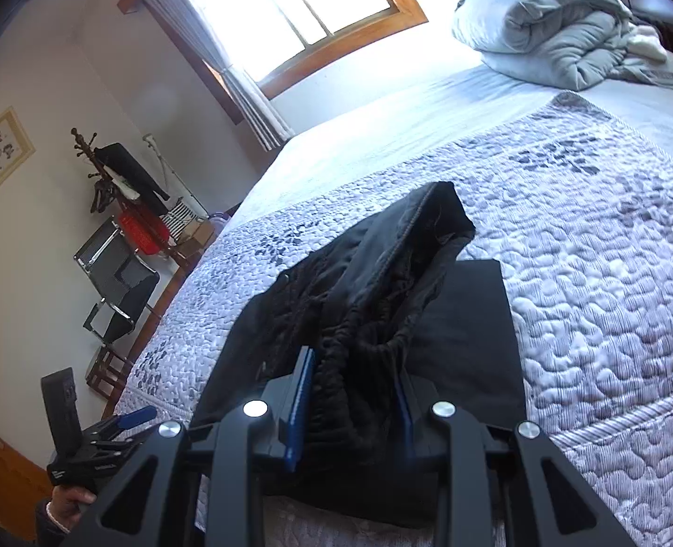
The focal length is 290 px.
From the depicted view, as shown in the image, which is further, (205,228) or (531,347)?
(205,228)

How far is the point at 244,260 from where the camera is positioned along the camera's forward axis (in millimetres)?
692

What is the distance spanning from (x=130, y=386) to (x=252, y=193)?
3.028 feet

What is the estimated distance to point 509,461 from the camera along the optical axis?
57 mm

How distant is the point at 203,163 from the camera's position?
2.327 m

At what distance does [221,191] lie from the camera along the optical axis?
2548 mm

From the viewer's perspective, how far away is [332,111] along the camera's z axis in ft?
6.020

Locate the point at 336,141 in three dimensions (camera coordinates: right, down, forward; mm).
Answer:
(-2, -533, 1080)

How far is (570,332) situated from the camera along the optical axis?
0.606 feet

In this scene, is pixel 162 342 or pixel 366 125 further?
pixel 366 125

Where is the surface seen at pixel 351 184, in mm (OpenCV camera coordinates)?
(38, -228, 713)

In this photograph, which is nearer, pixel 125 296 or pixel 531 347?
pixel 531 347

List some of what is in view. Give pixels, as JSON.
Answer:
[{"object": "waistband", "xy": [377, 334]}]

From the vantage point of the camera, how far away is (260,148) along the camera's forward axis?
2180 mm

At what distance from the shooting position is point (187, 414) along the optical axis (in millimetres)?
389

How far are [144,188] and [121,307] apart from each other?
869 mm

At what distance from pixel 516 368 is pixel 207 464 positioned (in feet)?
0.752

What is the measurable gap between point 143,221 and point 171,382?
195.4 centimetres
